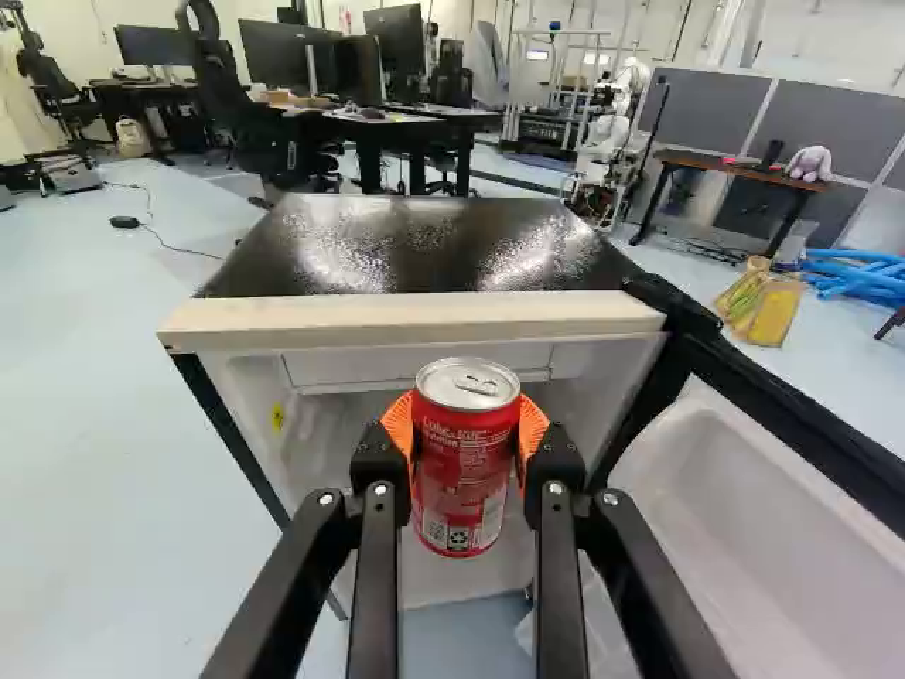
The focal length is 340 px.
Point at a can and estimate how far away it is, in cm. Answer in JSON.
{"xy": [467, 399], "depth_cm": 16.8}
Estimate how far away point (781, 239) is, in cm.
238.9
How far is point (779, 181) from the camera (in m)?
2.12
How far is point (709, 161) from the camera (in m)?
2.40
